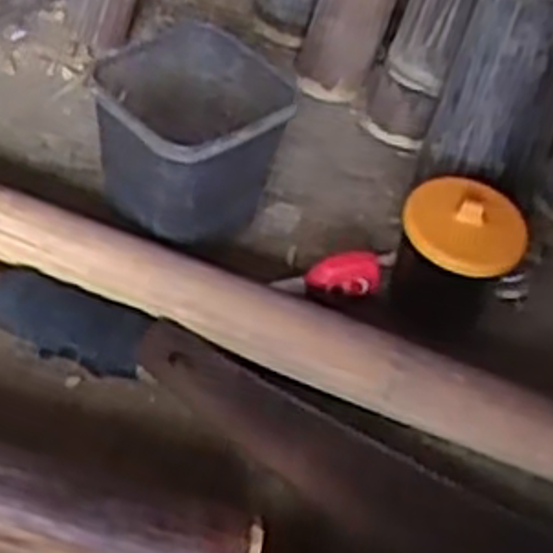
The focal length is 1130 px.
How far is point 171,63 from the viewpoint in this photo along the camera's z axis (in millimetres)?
791

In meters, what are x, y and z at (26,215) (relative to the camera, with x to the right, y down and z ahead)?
(-0.168, -0.041, 0.749)

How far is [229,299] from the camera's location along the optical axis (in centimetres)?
73.0

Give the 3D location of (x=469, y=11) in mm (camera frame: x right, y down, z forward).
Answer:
(141, -194, 833)

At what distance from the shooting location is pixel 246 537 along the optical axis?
24.18 inches

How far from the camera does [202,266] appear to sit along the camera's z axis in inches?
29.00

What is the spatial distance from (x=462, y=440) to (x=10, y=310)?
0.295 m

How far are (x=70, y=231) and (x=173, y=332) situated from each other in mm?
97

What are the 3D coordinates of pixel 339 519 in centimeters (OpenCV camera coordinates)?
(3.5, 14.0, 69.8)

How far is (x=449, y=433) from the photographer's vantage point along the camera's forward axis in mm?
716

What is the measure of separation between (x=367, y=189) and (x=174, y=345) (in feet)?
0.800

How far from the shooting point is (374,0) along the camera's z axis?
0.878 meters

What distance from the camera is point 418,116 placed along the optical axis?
88.6 cm

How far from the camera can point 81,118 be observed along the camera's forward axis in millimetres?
876

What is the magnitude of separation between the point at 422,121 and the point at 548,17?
0.152 metres

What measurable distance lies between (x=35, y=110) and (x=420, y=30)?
30.8 cm

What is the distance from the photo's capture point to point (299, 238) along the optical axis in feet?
2.749

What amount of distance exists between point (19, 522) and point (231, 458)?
0.483 feet
